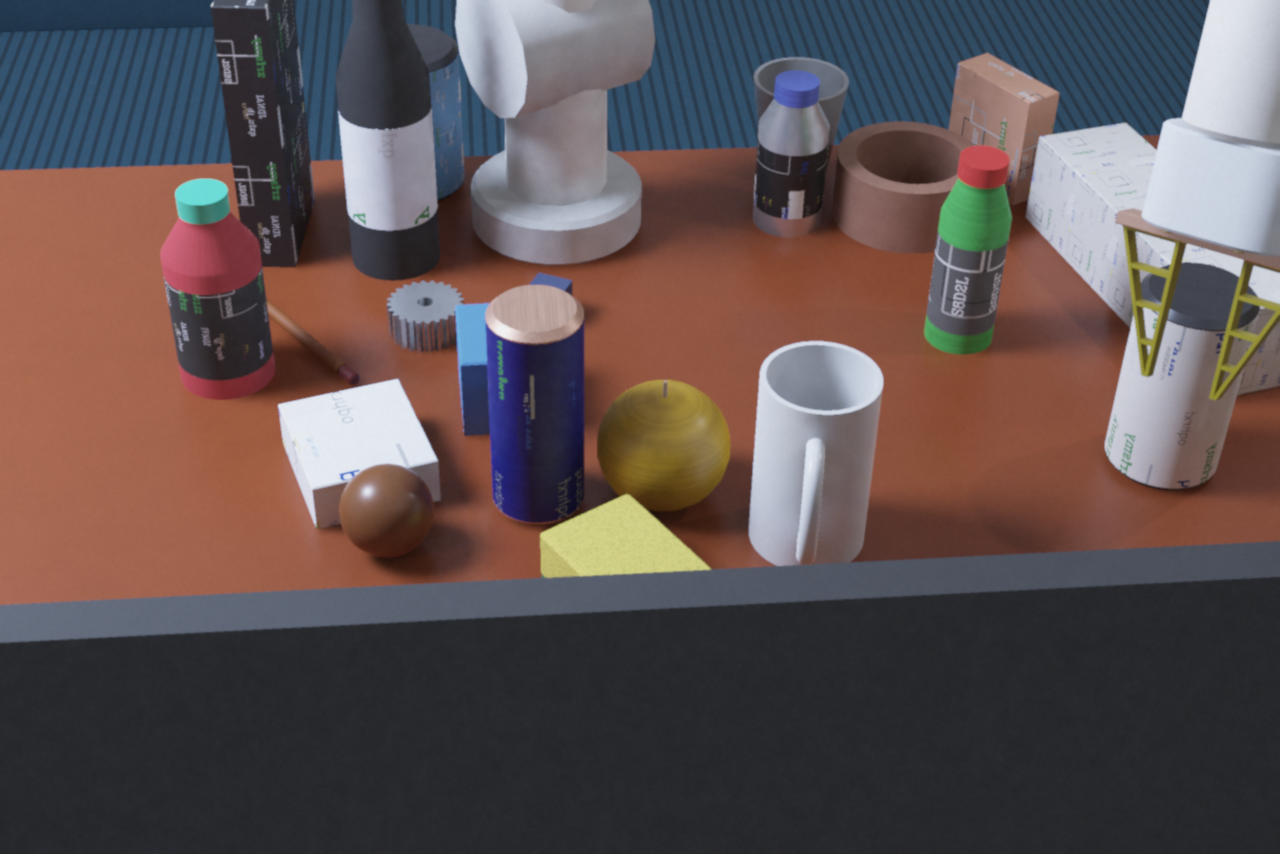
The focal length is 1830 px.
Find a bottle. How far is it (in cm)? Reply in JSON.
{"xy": [216, 296], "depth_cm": 108.5}
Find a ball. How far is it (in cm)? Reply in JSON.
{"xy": [386, 510], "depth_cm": 98.6}
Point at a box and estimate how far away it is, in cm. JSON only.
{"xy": [266, 122], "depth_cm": 118.0}
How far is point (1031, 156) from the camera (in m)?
1.312
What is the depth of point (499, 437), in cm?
101.2
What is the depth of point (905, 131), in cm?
131.8
